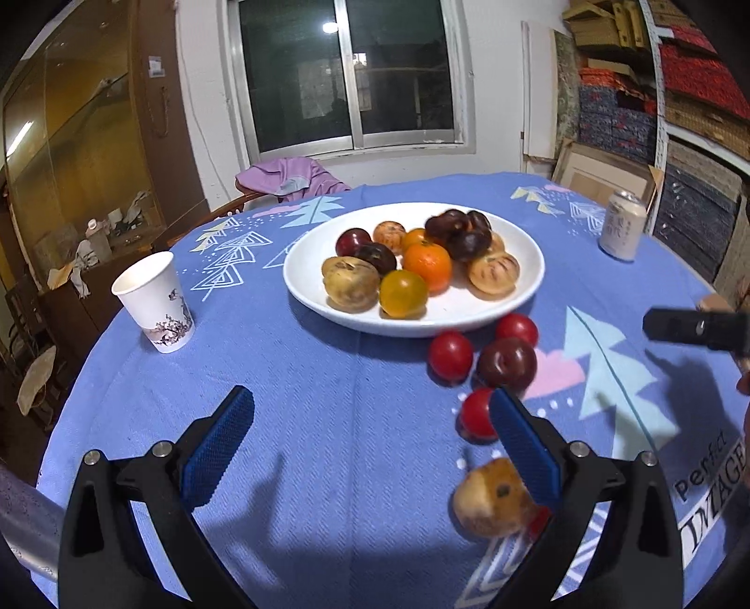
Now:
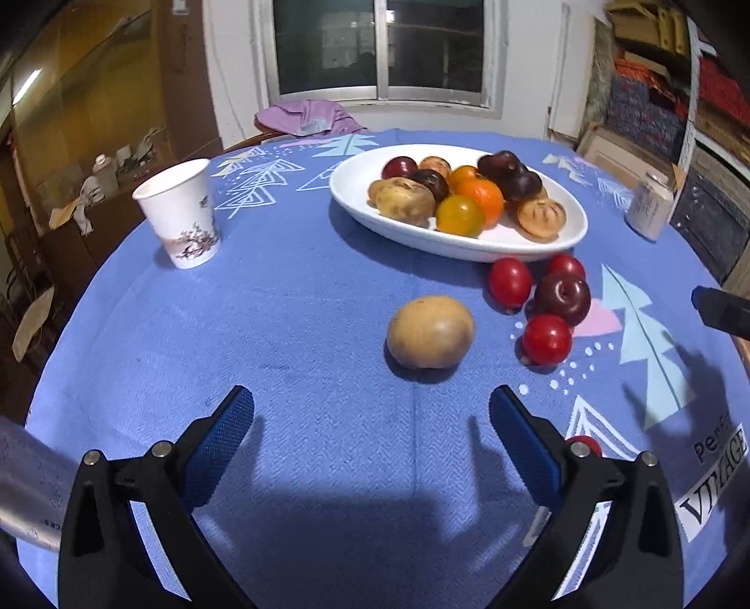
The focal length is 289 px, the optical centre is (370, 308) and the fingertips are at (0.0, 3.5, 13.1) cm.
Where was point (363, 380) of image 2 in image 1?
[306, 461]
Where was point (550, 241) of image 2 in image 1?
[505, 297]
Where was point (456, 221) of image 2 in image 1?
[395, 299]
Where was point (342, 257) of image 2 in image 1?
[296, 342]
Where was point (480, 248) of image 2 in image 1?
[418, 326]
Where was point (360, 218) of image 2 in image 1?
[307, 305]
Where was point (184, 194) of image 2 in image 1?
[155, 289]
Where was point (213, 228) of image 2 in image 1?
[184, 317]
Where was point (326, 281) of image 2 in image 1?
[280, 368]
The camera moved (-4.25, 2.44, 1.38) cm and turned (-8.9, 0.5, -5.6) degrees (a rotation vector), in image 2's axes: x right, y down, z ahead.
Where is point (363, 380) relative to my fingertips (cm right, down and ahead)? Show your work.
In image 1: (306, 461)
Lens distortion: too large to triangulate
Estimated depth ~ 14.8 cm
Right of the camera = (x - centre x) * depth / focal length = (363 - 370) * 14.8 / 289 = -0.4 cm
Down from the camera = (y - centre y) * depth / focal length = (380 - 308) * 14.8 / 289 = 3.7 cm
From the fingertips = (right, down, depth) - fingertips = (-0.4, 3.7, 14.8) - (0.0, 3.5, 13.1) = (-0.4, 0.2, 1.7) cm
Between the fingers? no
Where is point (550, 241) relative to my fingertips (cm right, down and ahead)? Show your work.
In image 1: (505, 297)
Lens distortion: too large to triangulate
Estimated depth ~ 21.1 cm
Right of the camera ~ 15.6 cm
Down from the camera ~ -5.8 cm
From the fingertips = (right, down, depth) - fingertips = (15.6, -5.8, 21.1) - (0.0, 3.5, 13.1) = (15.6, -9.3, 8.0) cm
Between the fingers? no
